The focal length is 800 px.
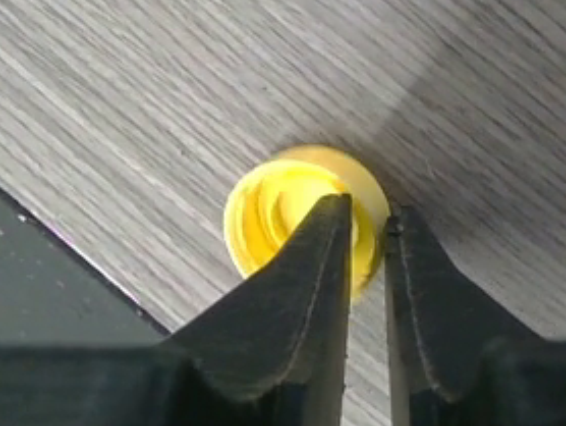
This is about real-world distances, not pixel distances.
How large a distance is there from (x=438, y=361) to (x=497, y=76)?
0.070 metres

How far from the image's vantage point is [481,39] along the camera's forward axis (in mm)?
130

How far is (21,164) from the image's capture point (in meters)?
0.184

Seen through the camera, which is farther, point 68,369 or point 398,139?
point 398,139

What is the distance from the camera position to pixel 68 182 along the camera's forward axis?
0.180 meters

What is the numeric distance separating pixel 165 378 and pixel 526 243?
113 millimetres

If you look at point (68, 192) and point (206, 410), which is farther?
point (68, 192)

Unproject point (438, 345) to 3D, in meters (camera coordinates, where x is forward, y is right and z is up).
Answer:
(0.082, 0.016, -0.013)

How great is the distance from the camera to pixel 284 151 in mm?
150

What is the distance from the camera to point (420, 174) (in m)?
0.145

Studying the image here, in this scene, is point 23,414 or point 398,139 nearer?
point 23,414

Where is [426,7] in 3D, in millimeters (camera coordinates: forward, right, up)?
(132, 24, 35)

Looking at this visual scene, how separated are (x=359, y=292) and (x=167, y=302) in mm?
49

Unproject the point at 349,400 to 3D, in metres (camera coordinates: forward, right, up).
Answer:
(0.173, 0.014, -0.039)

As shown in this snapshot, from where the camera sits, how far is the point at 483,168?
13.9 cm

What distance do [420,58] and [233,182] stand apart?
1.88 inches

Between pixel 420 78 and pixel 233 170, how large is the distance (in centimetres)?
4.4

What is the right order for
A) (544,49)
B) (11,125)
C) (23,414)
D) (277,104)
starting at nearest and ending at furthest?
(23,414), (544,49), (277,104), (11,125)

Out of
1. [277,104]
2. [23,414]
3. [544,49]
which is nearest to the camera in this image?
[23,414]

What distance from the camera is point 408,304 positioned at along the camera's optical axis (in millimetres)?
96

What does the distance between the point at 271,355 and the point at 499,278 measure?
0.078 m

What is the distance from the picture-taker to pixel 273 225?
15.5cm

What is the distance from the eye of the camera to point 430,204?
147 millimetres
